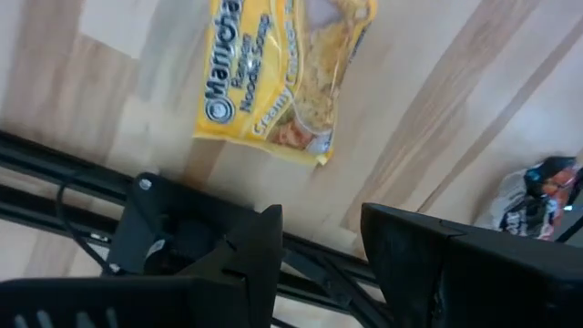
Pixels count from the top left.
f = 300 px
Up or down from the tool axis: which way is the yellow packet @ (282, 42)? up
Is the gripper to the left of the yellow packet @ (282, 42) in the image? no
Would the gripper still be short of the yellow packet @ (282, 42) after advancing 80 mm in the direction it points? yes
